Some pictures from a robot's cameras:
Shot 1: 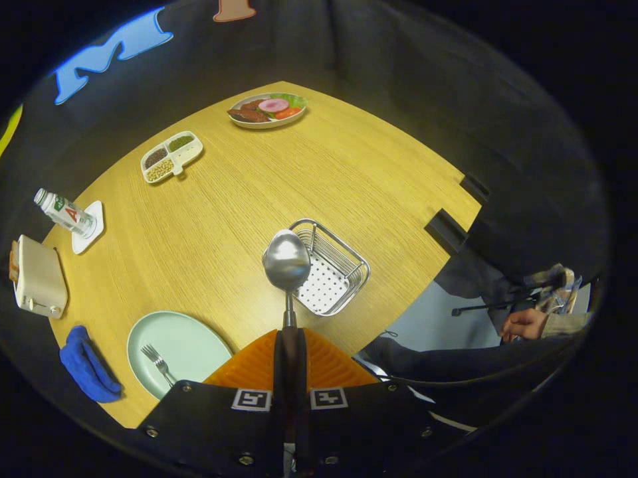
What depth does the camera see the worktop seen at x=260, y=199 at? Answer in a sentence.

I'd say 35.2 cm.

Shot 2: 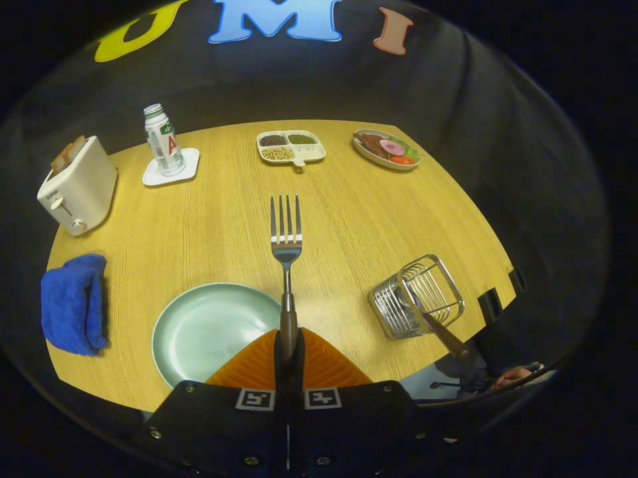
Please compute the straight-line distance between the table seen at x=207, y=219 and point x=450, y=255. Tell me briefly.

Approximately 46.4 cm.

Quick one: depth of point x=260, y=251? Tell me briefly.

Close to 31.4 cm.

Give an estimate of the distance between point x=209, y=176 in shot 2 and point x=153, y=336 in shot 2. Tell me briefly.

approx 36.0 cm

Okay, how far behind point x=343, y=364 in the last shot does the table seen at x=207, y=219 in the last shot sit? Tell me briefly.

Roughly 23.8 cm farther from the camera.

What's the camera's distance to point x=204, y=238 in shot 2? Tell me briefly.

About 30.6 cm.

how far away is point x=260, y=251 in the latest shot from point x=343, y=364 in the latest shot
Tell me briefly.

Estimated: 24.9 cm.

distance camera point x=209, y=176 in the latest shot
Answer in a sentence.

Point x=209, y=176 in the latest shot sits about 39.5 cm away.

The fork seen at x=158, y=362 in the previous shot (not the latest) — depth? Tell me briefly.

Roughly 20.3 cm.

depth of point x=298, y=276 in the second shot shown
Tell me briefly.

Roughly 30.1 cm from the viewpoint.

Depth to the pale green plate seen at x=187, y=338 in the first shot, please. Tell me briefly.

22.9 cm or so.

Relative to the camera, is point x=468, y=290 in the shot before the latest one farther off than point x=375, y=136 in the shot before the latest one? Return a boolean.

True

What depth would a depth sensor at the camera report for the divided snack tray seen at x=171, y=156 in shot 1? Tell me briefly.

Looks like 39.1 cm.

